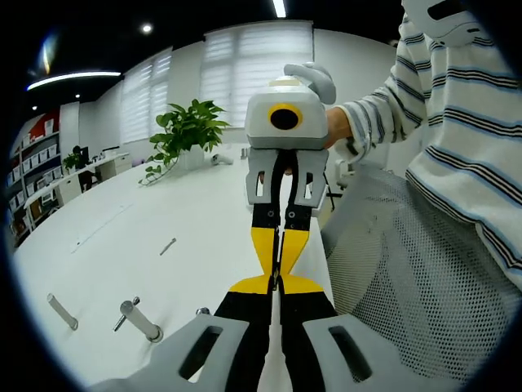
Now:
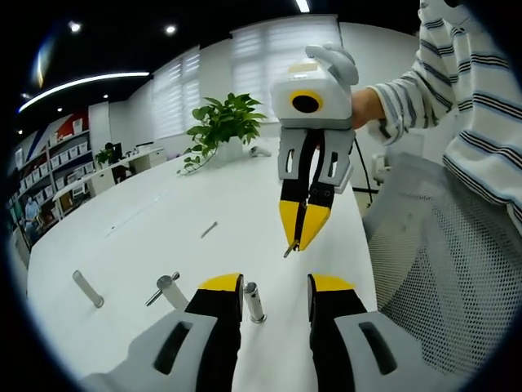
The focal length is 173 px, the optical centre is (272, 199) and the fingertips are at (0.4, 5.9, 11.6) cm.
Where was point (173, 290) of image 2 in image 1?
[136, 315]
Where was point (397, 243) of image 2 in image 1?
[357, 257]
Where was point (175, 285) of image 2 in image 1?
[137, 310]
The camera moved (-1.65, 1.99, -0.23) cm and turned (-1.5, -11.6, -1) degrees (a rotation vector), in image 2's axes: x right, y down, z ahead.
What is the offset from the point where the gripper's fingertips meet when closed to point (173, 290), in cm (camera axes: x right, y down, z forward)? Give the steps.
Match in image 1: (136, 315)
Lens distortion: too large to triangulate
Depth ≈ 13.1 cm
Right of the camera ≈ -9.7 cm
Down from the camera ≈ 8.9 cm
From the fingertips = (right, down, depth) - fingertips = (-9.7, 8.9, 13.1) - (0.4, 5.9, 11.6) = (-10.1, 3.0, 1.5) cm
Between the fingers? no
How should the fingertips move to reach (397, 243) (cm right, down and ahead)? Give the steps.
Match in image 1: (357, 257)
Lens distortion: too large to triangulate
Depth ≈ 21.7 cm
Right of the camera ≈ 19.9 cm
Down from the camera ≈ 7.1 cm
From the fingertips = (right, down, depth) - fingertips = (19.9, 7.1, 21.7) - (0.4, 5.9, 11.6) = (19.5, 1.2, 10.1) cm
Between the fingers? no
